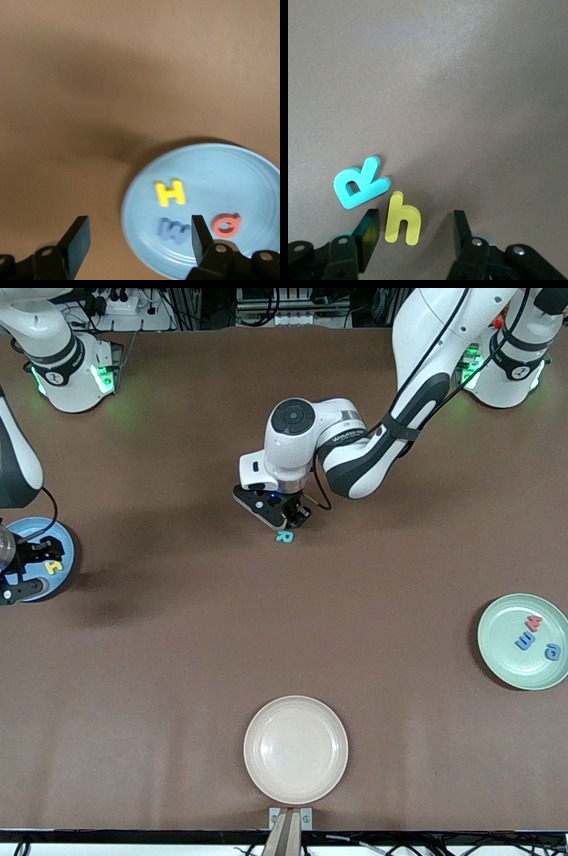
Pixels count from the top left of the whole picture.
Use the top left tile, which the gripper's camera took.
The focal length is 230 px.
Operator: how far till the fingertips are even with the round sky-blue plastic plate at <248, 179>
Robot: 9.8 centimetres ahead.
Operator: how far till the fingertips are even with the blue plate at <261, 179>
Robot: 9.5 centimetres ahead.
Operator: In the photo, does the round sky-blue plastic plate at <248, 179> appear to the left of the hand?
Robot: No
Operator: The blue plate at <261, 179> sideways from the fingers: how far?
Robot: 13.2 centimetres right or so.
